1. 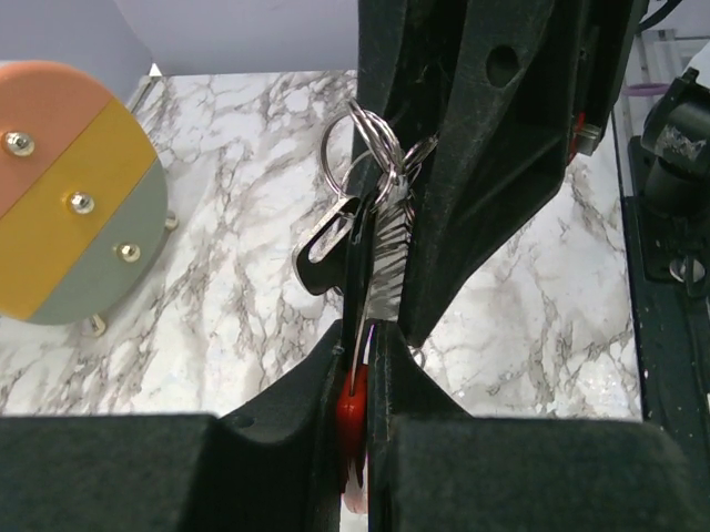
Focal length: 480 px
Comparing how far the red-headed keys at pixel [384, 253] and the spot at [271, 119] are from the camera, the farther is the spot at [271, 119].
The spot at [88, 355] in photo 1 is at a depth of 53.8 cm.
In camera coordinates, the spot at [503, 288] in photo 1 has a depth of 47.8 cm.
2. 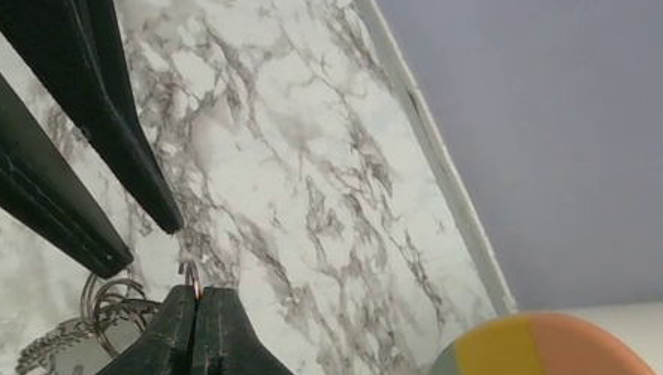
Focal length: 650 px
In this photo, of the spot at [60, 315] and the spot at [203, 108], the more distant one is the spot at [203, 108].
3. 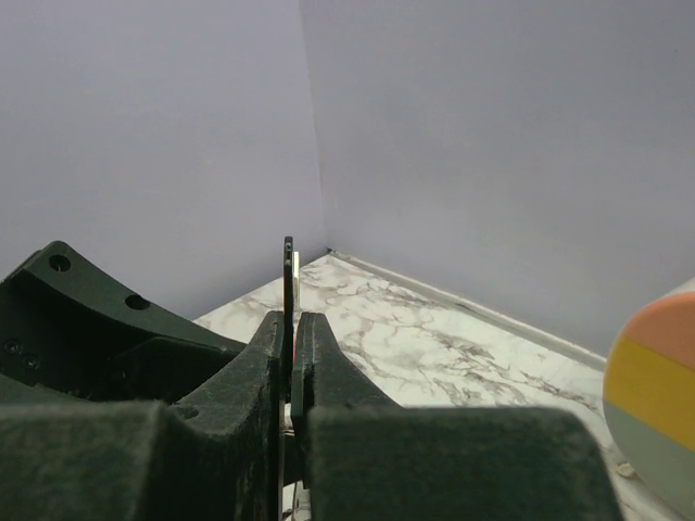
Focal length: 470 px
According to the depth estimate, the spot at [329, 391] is 8.3 cm from the camera.
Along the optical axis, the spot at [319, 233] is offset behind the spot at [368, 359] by 34.0 cm.
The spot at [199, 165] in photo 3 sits 79.2 cm from the camera.
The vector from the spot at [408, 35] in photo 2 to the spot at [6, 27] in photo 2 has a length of 74.3 cm.
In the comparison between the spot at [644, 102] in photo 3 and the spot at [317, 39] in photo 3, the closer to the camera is the spot at [644, 102] in photo 3.
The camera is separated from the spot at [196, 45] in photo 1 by 82.8 cm.
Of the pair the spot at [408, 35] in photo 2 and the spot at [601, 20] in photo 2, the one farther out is the spot at [408, 35] in photo 2.
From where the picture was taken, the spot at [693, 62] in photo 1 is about 37.7 cm away.
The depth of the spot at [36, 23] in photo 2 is 10.5 cm.
